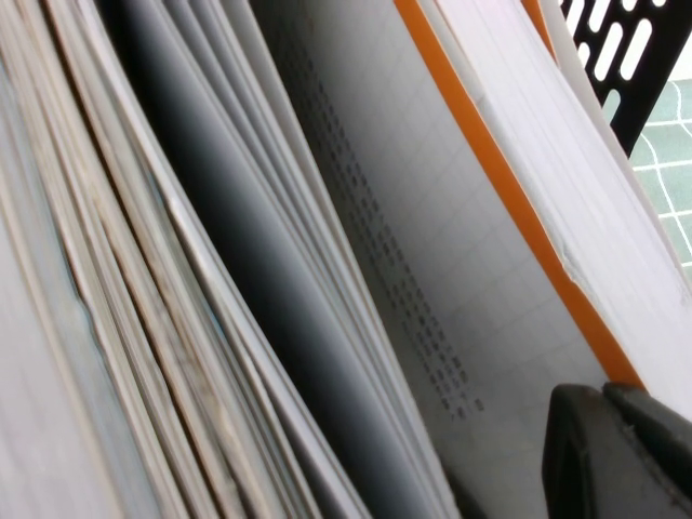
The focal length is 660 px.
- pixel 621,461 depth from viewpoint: 8.6 centimetres
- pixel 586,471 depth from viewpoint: 8.9 centimetres
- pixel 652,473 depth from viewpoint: 8.3 centimetres
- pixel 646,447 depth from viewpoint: 9.1 centimetres
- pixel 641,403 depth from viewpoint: 10.4 centimetres
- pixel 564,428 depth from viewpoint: 10.6 centimetres
